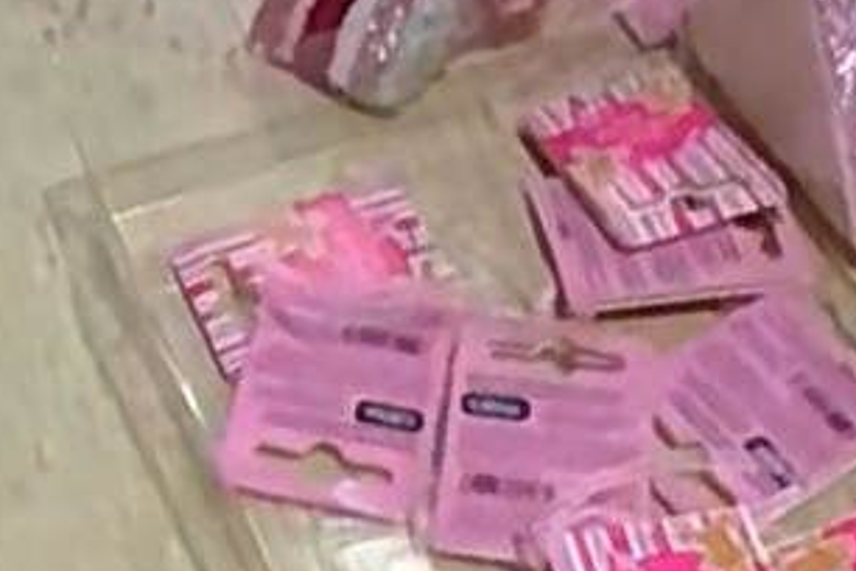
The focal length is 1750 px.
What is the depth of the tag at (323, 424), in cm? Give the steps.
Edge pixels: (392, 290), (351, 518)
True size ≈ 5.1 cm
Size in pixels = √((392 - 351)² + (518 - 290)²) = 232 px
Depth = focal length · true size / size in pixels = 1750 · 5.1 / 232 = 38.5 cm
